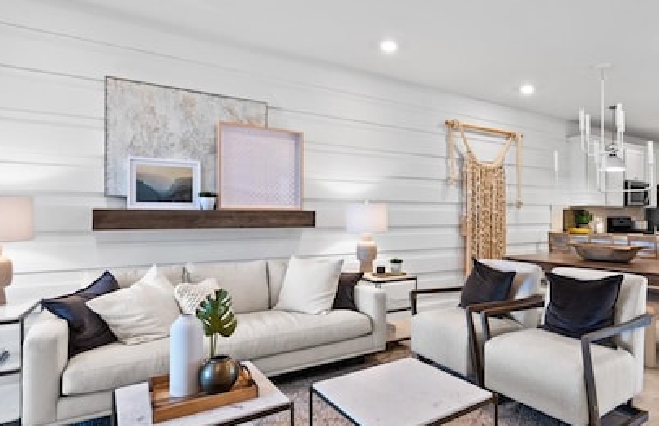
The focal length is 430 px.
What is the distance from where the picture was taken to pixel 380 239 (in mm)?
4471

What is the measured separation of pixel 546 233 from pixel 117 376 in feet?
17.2

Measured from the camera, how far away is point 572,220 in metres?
5.90

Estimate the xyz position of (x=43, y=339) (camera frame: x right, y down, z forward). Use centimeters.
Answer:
(-139, 63, 244)

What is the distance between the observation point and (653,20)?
2777 millimetres

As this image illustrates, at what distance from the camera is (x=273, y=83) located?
13.1ft

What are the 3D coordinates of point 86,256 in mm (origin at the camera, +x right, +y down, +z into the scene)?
(-1666, 309, 3421)

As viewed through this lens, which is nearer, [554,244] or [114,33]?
[114,33]

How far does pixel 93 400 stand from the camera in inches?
99.8

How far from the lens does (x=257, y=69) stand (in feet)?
12.9

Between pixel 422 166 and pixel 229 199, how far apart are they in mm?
2120

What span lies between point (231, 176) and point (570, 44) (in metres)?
3.03

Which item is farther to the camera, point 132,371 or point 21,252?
point 21,252

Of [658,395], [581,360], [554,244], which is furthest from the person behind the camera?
[554,244]

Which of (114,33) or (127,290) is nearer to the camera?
(127,290)

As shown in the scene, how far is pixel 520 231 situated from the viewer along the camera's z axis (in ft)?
17.7

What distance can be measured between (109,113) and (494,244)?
411cm

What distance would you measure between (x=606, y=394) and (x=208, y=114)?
134 inches

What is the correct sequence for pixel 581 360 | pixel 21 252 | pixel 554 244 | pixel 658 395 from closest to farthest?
pixel 581 360
pixel 658 395
pixel 21 252
pixel 554 244

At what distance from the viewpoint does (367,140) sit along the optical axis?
4.39 m

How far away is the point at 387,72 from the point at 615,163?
2342 mm

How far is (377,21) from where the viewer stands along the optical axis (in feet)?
10.6

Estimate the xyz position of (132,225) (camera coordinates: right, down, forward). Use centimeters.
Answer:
(-136, 9, 339)
